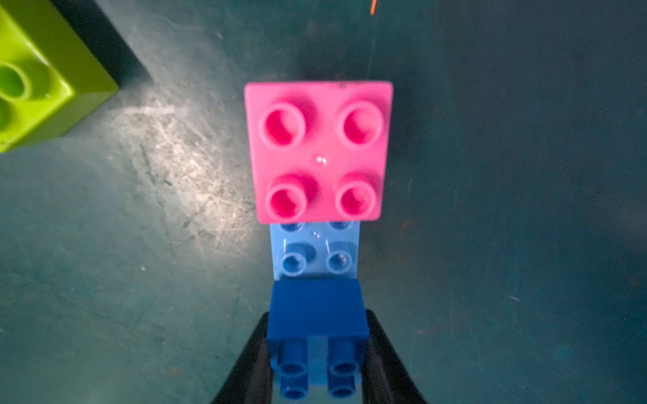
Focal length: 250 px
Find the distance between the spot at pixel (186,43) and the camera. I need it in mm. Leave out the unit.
78
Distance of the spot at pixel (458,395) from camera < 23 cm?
Yes.
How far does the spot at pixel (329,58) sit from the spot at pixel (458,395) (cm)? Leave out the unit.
20.8
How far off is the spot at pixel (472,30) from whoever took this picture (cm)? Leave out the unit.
8.7
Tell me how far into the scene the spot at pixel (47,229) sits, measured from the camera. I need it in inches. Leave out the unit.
3.8
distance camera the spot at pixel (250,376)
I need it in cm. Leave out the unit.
6.4
